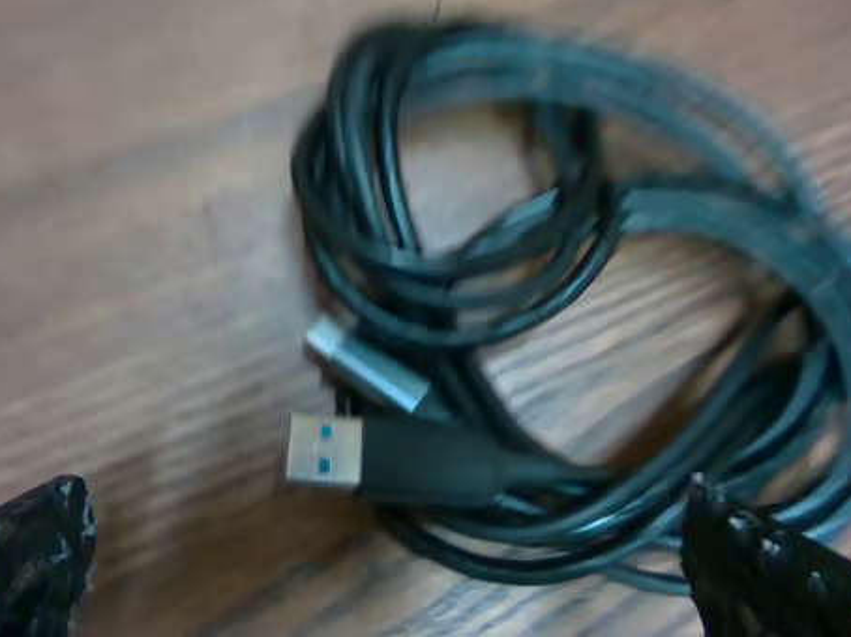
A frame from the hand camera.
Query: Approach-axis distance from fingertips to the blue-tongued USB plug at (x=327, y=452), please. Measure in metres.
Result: 0.019 m.
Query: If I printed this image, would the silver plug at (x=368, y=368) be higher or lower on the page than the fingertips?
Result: Higher.
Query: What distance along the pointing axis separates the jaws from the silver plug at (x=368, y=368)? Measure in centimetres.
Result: 3.6 cm.
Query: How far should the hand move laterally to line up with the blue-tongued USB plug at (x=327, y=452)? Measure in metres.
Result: 0.012 m left.
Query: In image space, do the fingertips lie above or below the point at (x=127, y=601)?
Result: Above.
